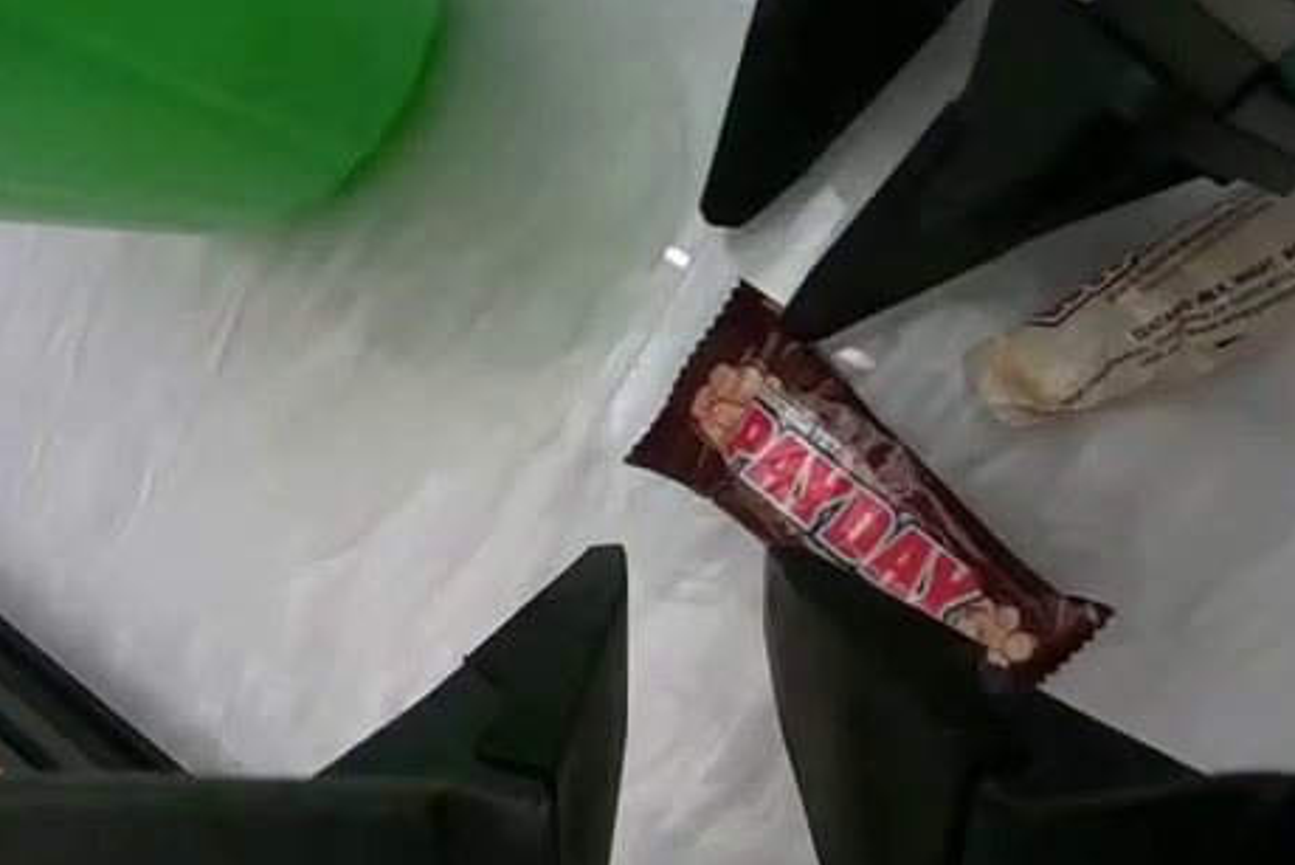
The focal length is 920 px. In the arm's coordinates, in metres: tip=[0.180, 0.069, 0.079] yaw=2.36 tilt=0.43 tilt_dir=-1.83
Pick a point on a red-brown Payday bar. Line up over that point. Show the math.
Red-brown Payday bar: pixel (874, 505)
Where the gripper would land: (755, 541)
Offset right in the picture ≈ 0.025 m
Offset up in the picture ≈ 0.008 m
Picture right, in the arm's axes = (cos(yaw), sin(yaw)) = (cos(2.36), sin(2.36)) = (-0.710, 0.704)
Picture up, in the arm's axes = (-sin(yaw), cos(yaw)) = (-0.704, -0.710)
Move = offset right * picture right + offset up * picture up = 0.025 * (-0.710, 0.704) + 0.008 * (-0.704, -0.710) = (-0.023, 0.012) m
Target = tip + move = (0.180, 0.069) + (-0.023, 0.012) = (0.157, 0.081) m
Length of the move = sqrt((-0.023)^2 + 0.012^2) = 0.026 m
Already lined up (within 0.02 m)? 0.026 >= 0.02, so no
